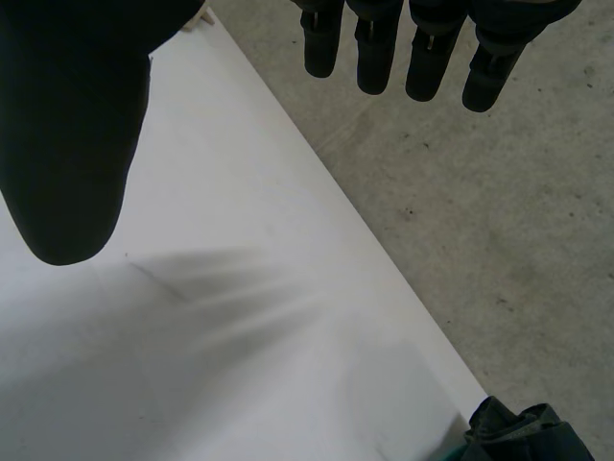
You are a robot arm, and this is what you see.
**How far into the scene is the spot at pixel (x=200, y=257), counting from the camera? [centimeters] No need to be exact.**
Approximately 27 centimeters.

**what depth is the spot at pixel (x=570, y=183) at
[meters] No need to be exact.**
Estimated at 0.55 meters.

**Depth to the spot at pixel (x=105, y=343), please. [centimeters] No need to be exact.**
I'd say 18 centimeters.

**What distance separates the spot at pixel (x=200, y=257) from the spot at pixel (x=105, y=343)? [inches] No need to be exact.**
Close to 4 inches.

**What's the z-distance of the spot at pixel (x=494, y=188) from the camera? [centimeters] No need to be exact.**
Approximately 60 centimeters.

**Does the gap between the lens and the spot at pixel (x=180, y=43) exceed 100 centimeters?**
nope

